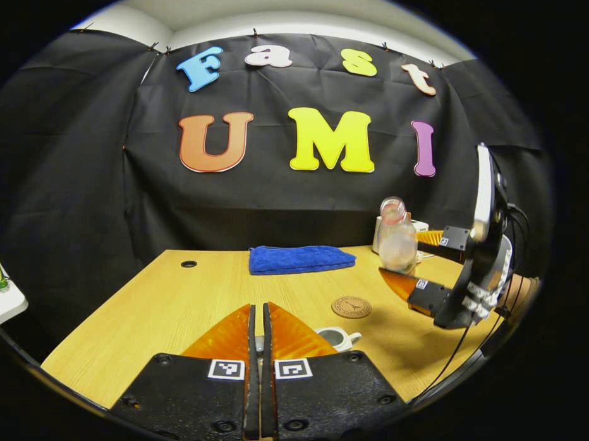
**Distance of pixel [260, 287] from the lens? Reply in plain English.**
17.9 in.

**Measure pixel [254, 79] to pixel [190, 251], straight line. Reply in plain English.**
Close to 33.9 in.

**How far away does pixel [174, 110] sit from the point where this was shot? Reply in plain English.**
Its depth is about 24.1 in.

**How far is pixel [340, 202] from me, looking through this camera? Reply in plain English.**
It's 28.5 in away.

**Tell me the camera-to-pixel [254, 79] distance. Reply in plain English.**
Its depth is about 25.6 in.

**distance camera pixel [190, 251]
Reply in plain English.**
I'd say 25.8 in.

